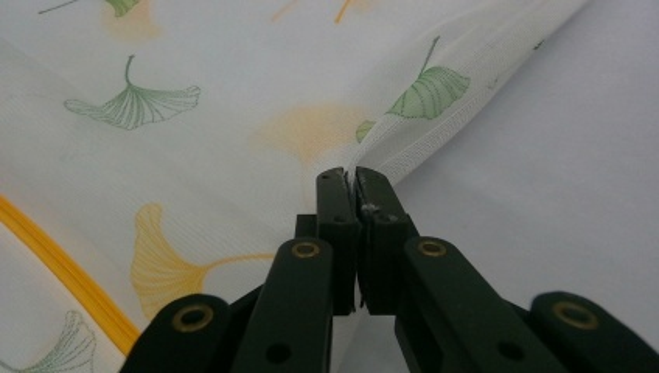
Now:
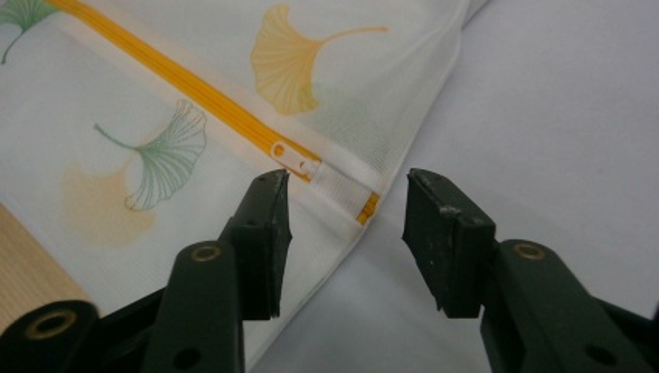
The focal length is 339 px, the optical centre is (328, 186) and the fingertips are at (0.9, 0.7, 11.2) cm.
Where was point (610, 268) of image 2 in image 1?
out of view
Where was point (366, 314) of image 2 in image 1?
out of view
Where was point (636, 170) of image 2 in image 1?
out of view
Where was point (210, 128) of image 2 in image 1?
[98, 353]
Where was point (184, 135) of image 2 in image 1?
[71, 363]
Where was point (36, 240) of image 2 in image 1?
out of view
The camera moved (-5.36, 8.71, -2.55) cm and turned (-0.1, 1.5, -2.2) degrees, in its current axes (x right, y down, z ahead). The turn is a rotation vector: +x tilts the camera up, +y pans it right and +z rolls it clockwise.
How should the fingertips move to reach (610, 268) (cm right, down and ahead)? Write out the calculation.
Match in image 1: out of view, so can't triangulate
Depth by eye ≈ 11.8 cm
Right of the camera = (x - centre x) · depth / focal length = (610 - 328) · 11.8 / 339 = 9.8 cm
Down from the camera = (y - centre y) · depth / focal length = (268 - 186) · 11.8 / 339 = 2.9 cm
Offset = (right, down, depth) - fingertips = (9.8, 2.9, 11.8) - (0.9, 0.7, 11.2) = (8.9, 2.2, 0.6) cm
Between the fingers? no
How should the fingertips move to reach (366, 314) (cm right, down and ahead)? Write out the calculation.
Match in image 1: out of view, so can't triangulate
Depth by eye ≈ 12.5 cm
Right of the camera = (x - centre x) · depth / focal length = (366 - 328) · 12.5 / 339 = 1.4 cm
Down from the camera = (y - centre y) · depth / focal length = (314 - 186) · 12.5 / 339 = 4.7 cm
Offset = (right, down, depth) - fingertips = (1.4, 4.7, 12.5) - (0.9, 0.7, 11.2) = (0.5, 4.0, 1.3) cm
Between the fingers? no
